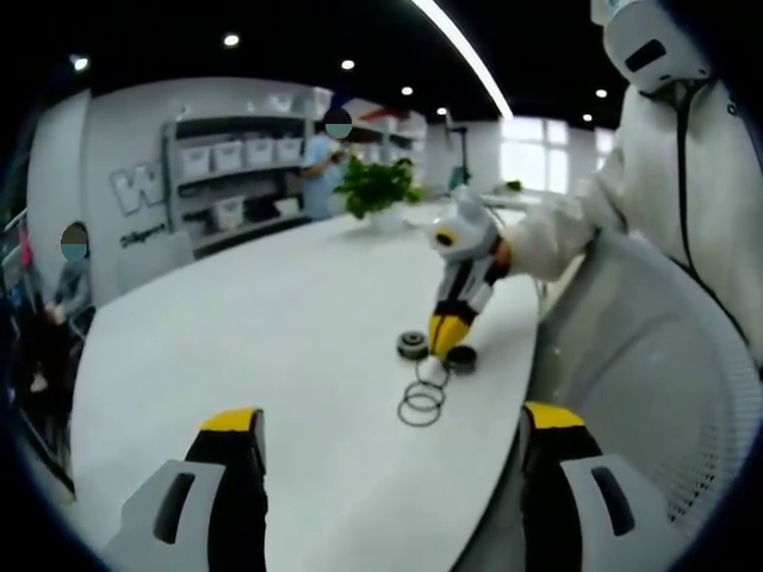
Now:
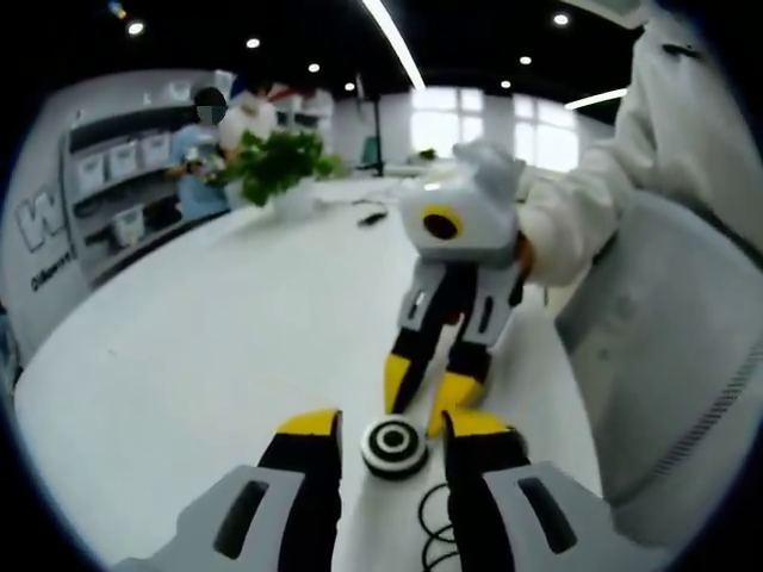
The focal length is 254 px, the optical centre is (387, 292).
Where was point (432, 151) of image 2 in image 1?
[518, 183]
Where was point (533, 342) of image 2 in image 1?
[516, 324]
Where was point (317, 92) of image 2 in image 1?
[411, 115]
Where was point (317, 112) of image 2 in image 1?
[411, 134]
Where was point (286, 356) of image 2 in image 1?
[370, 307]
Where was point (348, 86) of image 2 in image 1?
[440, 111]
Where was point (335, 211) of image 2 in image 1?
[421, 231]
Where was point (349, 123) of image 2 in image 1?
[440, 150]
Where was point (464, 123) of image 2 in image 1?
[550, 155]
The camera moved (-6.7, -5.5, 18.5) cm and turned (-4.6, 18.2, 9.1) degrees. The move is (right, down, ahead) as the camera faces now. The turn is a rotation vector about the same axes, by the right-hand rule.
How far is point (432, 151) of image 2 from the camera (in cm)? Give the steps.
Same point in image 1: (518, 183)
Lens distortion: too large to triangulate
Depth by eye ≈ 363.2 cm
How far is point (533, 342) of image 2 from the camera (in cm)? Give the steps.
Same point in image 1: (516, 324)
Lens distortion: too large to triangulate
Depth by eye ≈ 22.7 cm
